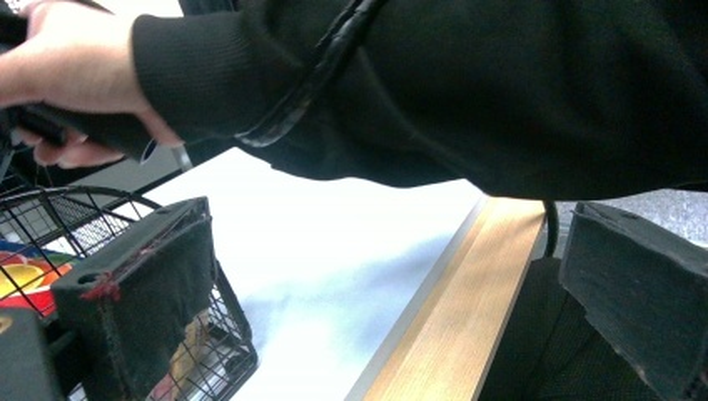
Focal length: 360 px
How far does the camera sit from the spot at (29, 65) (cm)? Tell me briefly. The camera depth at the spot at (29, 65) is 16.4 cm.
I want to know how far the spot at (72, 45) is from the camera. Report lengths in cm. Use a full sentence. In this image, the depth of the spot at (72, 45) is roughly 16.3 cm.
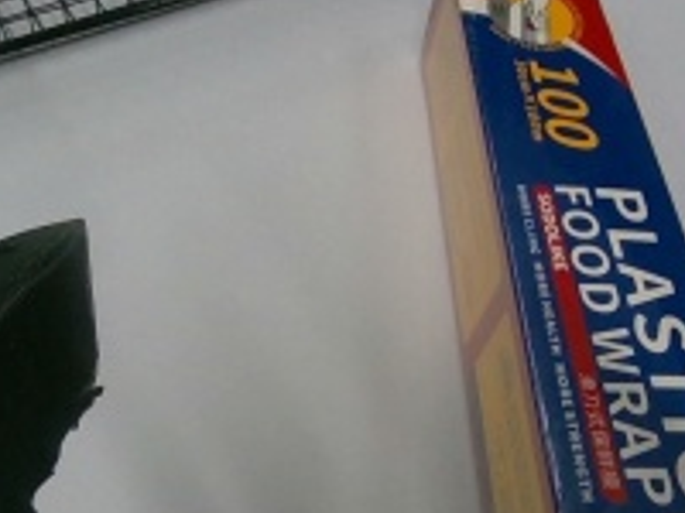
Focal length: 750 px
How far does the camera sit from the spot at (488, 507) (cm)? Tell me briefly. The camera depth at the spot at (488, 507) is 20.9 cm.
I want to know how far the spot at (138, 415) is from the camera. Report lengths in cm. Use a full sentence. In this image, the depth of the spot at (138, 415) is roughly 21.1 cm.
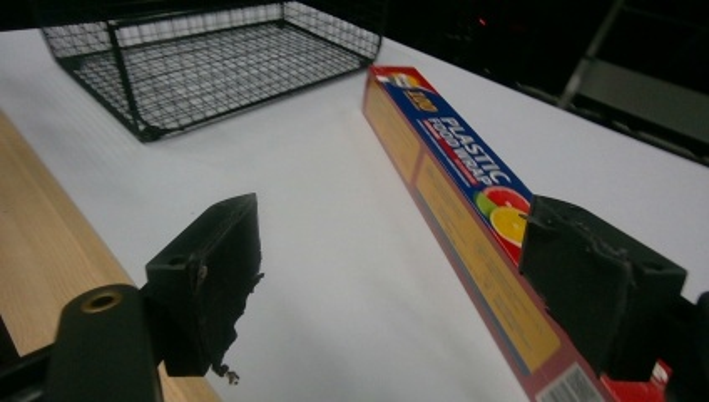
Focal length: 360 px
How far does the camera sit from the spot at (657, 327) (cm)? Tell me briefly. The camera depth at the spot at (657, 327) is 6.5 cm.
I want to know how far the spot at (94, 231) is from the camera. Report lengths in cm. Use a full sentence. In this image, the depth of the spot at (94, 231) is roughly 24.5 cm.
